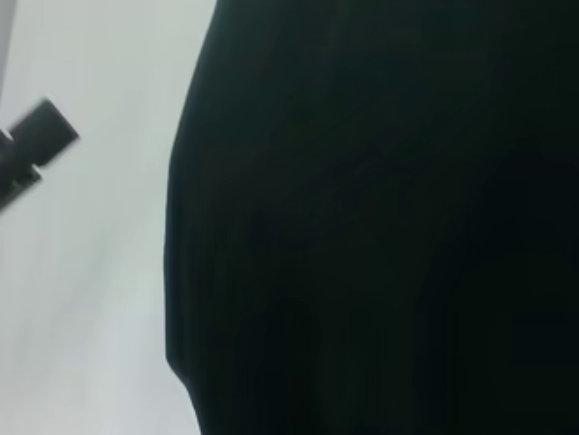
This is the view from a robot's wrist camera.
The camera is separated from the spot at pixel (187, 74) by 0.492 m.
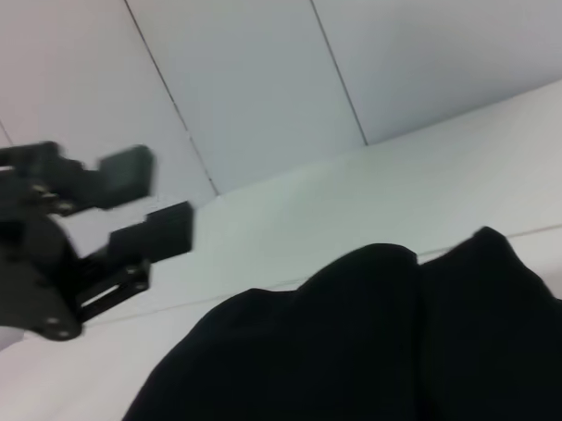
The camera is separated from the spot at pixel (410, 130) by 1.049 m.
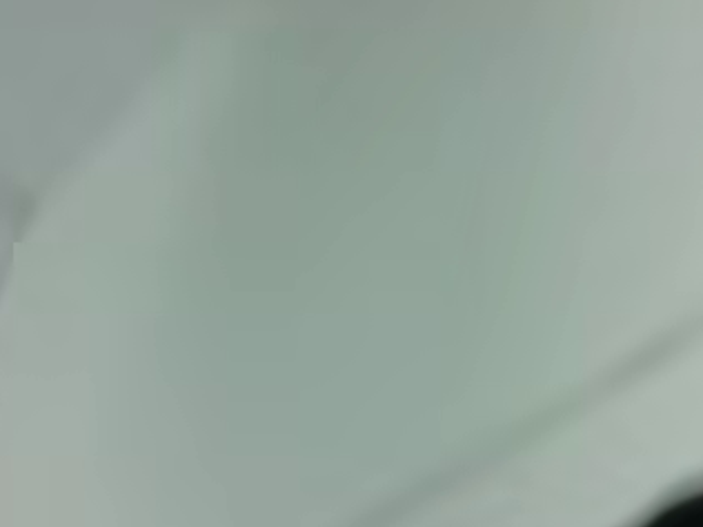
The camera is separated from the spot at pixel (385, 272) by 0.603 m.
